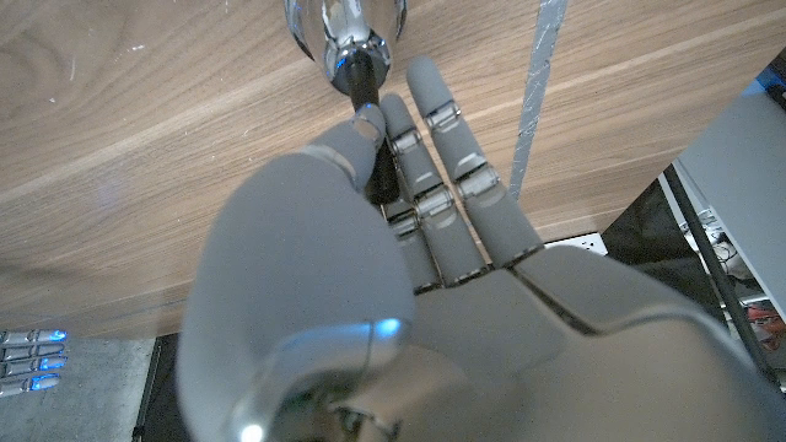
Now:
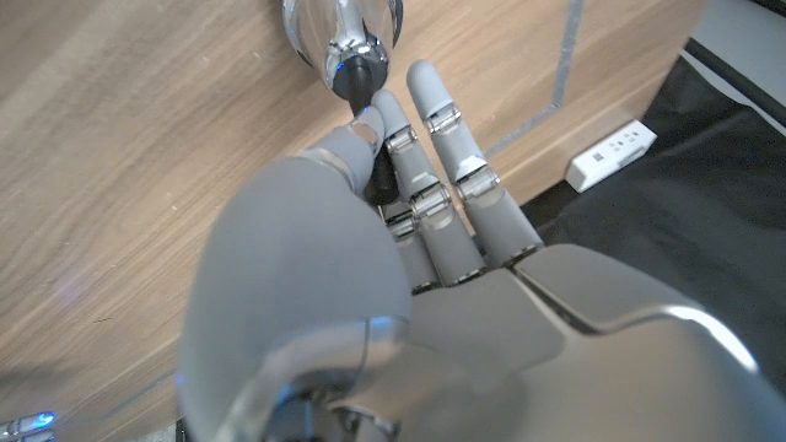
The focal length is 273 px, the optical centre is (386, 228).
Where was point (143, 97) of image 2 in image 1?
[167, 167]
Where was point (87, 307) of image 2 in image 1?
[104, 258]
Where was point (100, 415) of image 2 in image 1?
[97, 319]
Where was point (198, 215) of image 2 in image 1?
[195, 226]
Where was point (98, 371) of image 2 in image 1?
[103, 294]
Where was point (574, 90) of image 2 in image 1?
[526, 206]
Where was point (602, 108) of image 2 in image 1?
[559, 220]
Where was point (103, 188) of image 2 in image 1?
[131, 203]
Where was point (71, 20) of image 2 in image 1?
[129, 132]
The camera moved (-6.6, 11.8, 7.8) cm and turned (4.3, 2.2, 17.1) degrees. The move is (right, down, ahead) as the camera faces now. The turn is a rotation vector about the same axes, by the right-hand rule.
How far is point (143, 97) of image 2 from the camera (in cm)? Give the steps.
Match in image 1: (167, 167)
Lens distortion: small, but non-square pixels can throw off triangulation
Estimated depth ≈ 19.3 cm
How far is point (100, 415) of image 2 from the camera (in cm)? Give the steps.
Match in image 1: (97, 319)
Lens distortion: small, but non-square pixels can throw off triangulation
Estimated depth ≈ 56.5 cm
